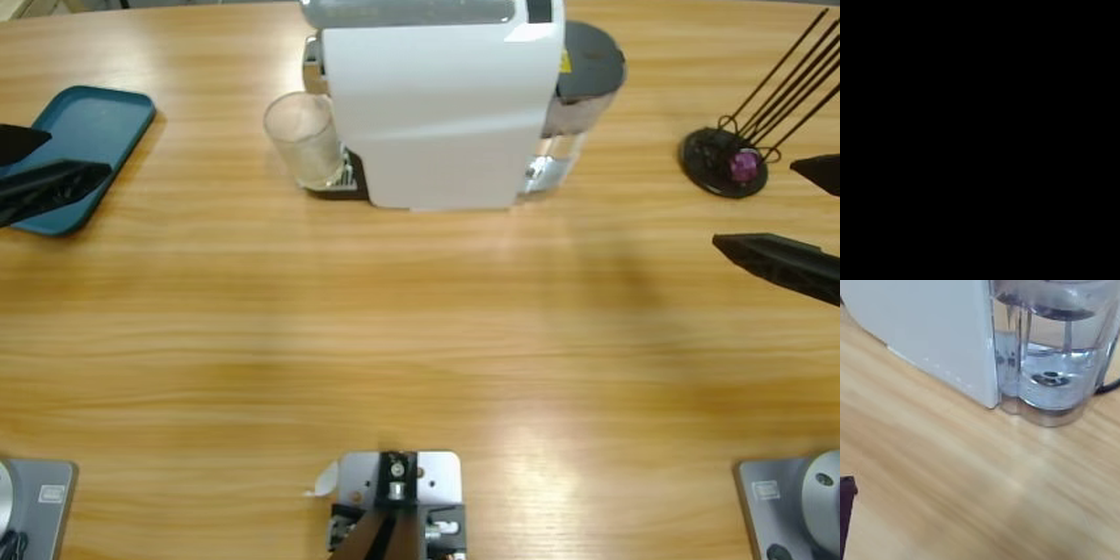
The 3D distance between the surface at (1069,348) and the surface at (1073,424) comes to 0.093 m.
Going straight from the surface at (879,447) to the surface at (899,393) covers 0.057 m.
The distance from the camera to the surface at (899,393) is 0.386 m.
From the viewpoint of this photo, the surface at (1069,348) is 0.280 m away.
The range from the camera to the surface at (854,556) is 0.303 m.
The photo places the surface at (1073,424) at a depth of 0.355 m.
